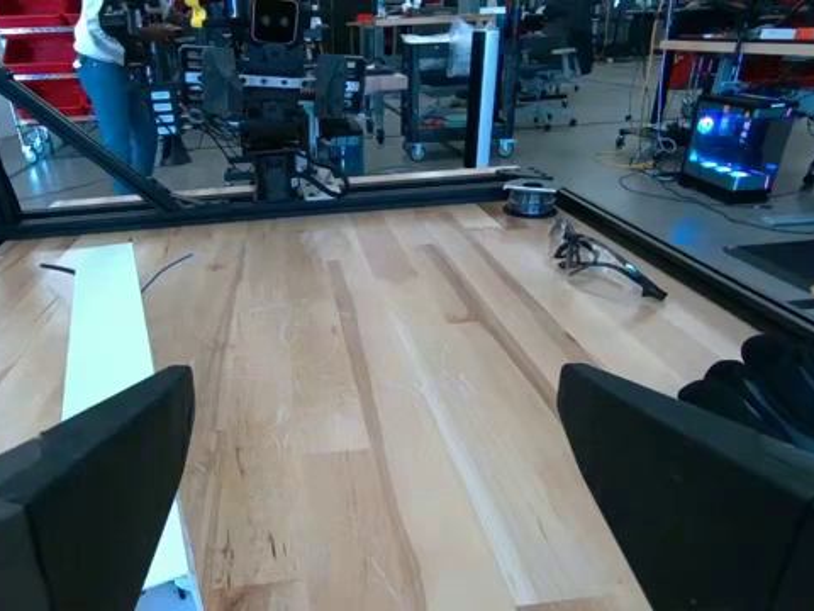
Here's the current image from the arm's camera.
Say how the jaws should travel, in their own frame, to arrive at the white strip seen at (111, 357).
The gripper should go 6 in to the left, 4 in down and 8 in forward.
